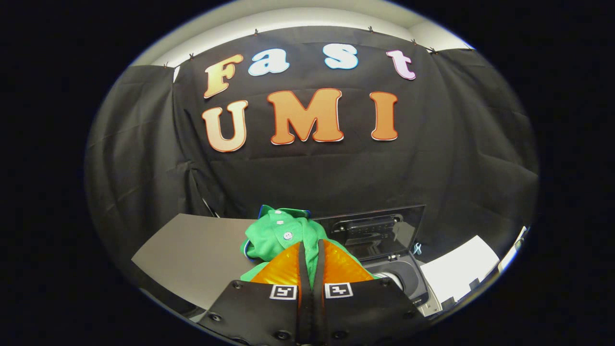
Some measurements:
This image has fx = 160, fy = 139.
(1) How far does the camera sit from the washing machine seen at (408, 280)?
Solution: 35.0 cm
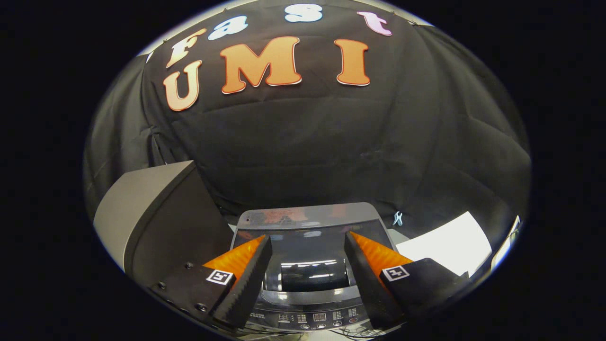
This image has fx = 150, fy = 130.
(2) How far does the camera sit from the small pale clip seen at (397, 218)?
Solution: 101.2 cm
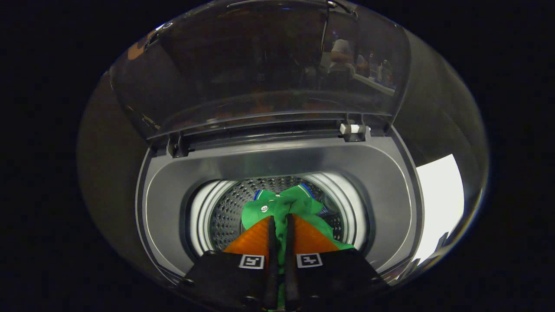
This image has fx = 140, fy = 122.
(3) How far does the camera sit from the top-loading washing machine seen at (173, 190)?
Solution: 16.0 cm
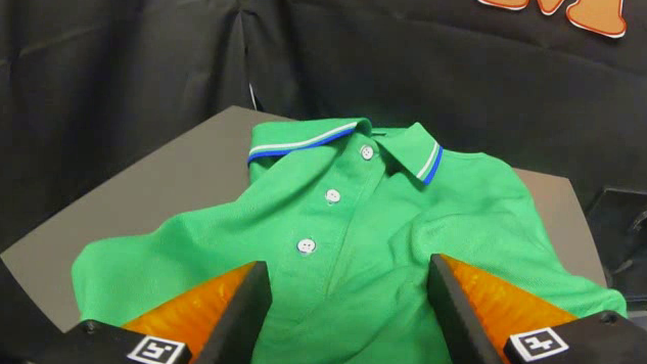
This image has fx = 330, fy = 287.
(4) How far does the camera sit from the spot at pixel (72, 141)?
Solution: 60.8 cm
